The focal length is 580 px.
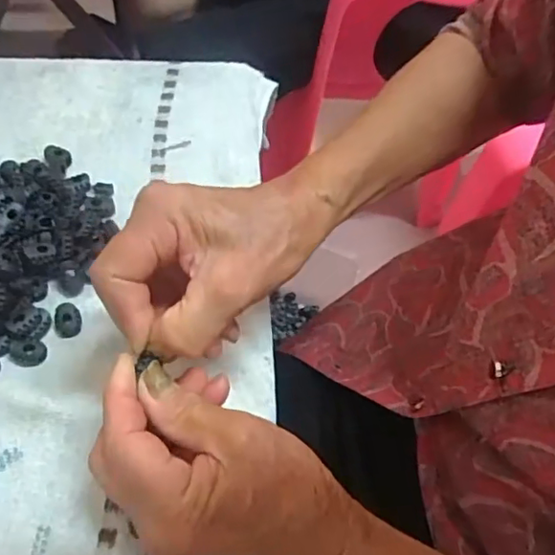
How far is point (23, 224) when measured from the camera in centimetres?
38.3

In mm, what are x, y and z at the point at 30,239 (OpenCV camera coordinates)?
(-169, -24, 380)

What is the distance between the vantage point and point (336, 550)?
0.820 ft

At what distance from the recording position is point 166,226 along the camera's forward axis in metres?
0.258

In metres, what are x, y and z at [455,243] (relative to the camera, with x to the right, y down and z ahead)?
(0.136, -0.025, 0.466)

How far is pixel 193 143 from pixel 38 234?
0.161 m

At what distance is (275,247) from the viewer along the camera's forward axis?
10.67 inches

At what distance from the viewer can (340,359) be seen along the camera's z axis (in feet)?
1.514

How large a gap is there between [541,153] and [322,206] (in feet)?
0.334

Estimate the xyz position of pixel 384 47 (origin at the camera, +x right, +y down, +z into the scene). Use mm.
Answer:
(138, -308, 811)

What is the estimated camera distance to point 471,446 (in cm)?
34.0

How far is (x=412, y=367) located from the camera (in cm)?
40.3

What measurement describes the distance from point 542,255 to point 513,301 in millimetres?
27

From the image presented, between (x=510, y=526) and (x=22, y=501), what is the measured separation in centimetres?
27.5

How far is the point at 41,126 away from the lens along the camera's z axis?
47.7cm

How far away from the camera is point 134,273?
0.260 metres
